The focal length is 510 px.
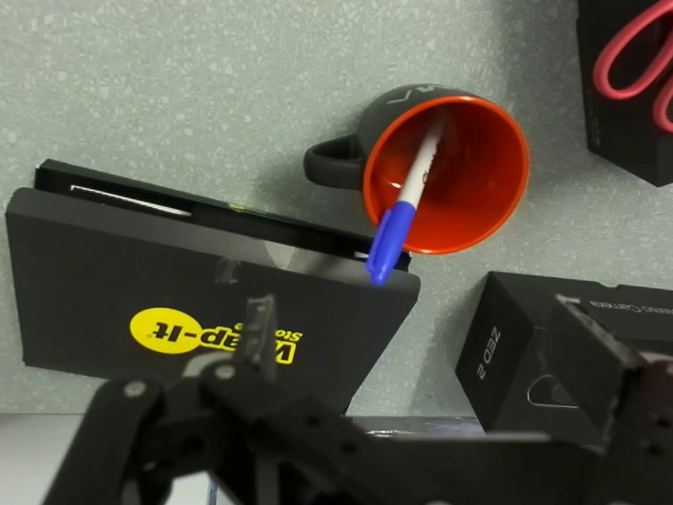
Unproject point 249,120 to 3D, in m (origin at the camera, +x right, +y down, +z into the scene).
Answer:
(-0.057, -0.087, 0.337)

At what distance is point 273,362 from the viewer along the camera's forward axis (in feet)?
0.48

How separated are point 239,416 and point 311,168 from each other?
21.2cm

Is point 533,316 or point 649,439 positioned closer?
point 649,439

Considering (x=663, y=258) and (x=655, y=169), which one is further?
(x=663, y=258)

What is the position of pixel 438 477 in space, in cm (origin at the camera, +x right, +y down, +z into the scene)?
(1.6, 3.6, 8.2)

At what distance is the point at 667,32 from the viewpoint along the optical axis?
0.869 feet

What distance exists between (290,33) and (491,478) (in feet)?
0.96

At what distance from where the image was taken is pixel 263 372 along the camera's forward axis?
0.12 meters

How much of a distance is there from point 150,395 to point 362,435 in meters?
0.04

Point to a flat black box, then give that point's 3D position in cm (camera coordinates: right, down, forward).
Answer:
(195, 280), at (-9.0, 1.8, 32.3)

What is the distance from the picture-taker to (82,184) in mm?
328

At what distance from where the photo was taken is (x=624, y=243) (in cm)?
42.0

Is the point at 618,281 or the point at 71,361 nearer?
the point at 71,361

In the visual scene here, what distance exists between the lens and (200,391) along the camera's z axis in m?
0.11

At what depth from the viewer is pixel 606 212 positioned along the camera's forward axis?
0.40 metres

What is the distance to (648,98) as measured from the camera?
290mm

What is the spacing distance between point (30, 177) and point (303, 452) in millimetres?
334
